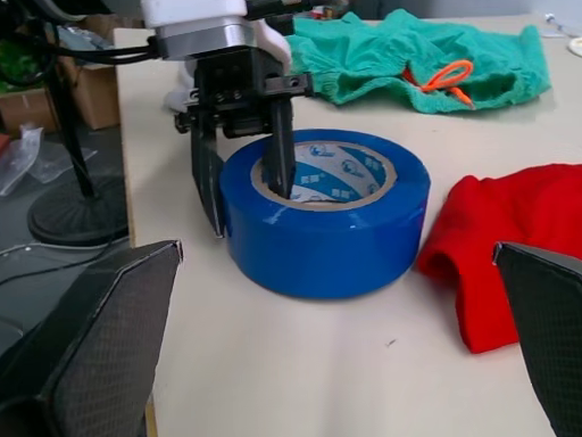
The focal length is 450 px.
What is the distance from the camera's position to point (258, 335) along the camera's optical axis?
0.715 ft

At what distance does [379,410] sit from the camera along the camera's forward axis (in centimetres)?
18.4

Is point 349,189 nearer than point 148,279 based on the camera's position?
No

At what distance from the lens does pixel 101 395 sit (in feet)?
0.213

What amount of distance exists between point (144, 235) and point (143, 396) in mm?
209

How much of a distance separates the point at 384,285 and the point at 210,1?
164mm

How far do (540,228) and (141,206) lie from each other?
259 mm

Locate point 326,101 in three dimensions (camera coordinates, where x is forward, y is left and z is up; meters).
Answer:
(0.467, -0.038, 0.122)

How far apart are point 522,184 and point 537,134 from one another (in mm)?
127

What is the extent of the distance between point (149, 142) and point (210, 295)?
19.2 cm

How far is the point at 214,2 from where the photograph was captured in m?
0.204

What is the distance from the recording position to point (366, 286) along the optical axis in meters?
0.233

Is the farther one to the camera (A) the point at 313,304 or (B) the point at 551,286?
(A) the point at 313,304

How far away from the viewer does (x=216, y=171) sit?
25.9cm

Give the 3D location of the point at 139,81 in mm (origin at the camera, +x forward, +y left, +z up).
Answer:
(506, 170, 154)

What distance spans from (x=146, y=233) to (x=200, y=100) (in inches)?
3.48

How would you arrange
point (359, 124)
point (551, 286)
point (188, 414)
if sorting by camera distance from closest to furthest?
1. point (551, 286)
2. point (188, 414)
3. point (359, 124)

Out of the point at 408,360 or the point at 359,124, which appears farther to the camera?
the point at 359,124

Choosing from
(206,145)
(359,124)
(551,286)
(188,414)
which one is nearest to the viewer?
(551,286)

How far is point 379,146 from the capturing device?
11.12 inches

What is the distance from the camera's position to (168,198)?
1.030 ft

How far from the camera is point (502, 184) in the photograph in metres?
0.315

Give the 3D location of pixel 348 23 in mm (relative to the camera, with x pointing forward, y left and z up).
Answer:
(707, -93, 313)
